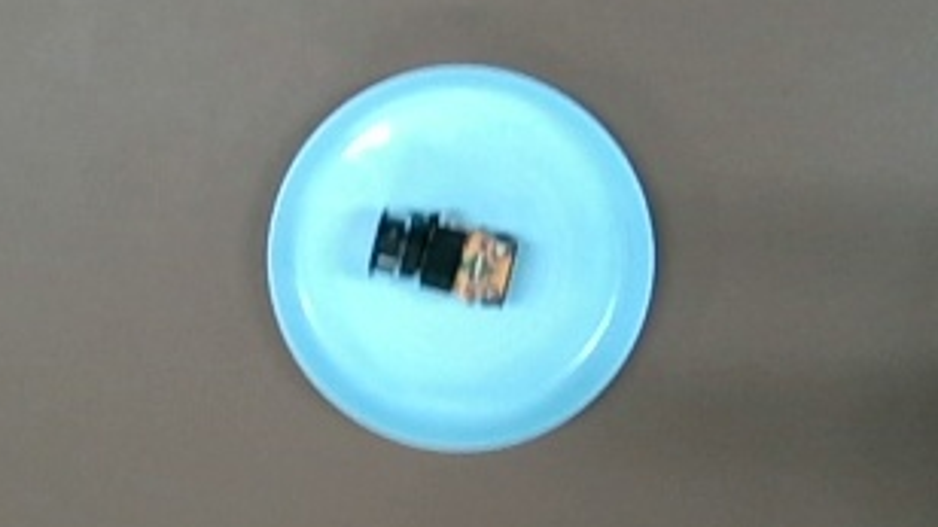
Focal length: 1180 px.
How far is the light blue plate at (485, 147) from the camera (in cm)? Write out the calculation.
Real size ~ 18.6 cm
Opposite edges: (269, 258), (653, 258)
Apparent size = 653 - 269 = 384 px
Depth = focal length * real size / apparent size = 1180 * 18.6 / 384 = 57.2 cm
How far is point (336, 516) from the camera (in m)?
0.610
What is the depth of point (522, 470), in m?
0.598
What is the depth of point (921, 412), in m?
0.574
